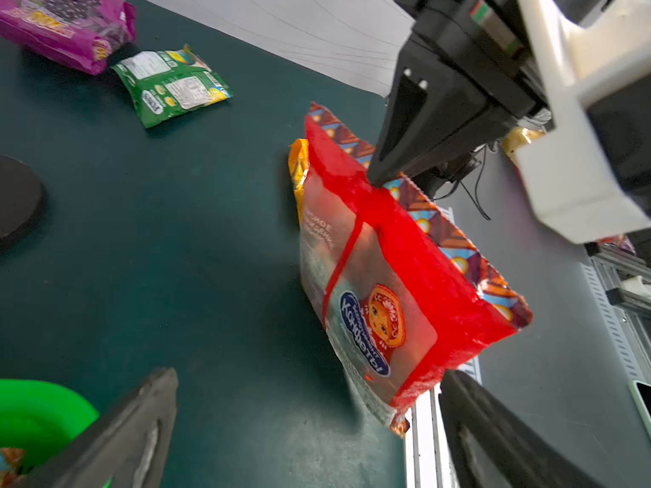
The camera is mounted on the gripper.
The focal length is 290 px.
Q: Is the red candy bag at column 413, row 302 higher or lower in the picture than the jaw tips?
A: higher
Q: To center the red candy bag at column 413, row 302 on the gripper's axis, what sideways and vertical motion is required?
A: right 0.071 m and down 0.044 m
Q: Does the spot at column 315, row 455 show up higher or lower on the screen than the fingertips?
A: lower
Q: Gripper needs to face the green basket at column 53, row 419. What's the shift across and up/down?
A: left 0.169 m and down 0.105 m
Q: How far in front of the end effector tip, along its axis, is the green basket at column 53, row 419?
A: 0.052 m
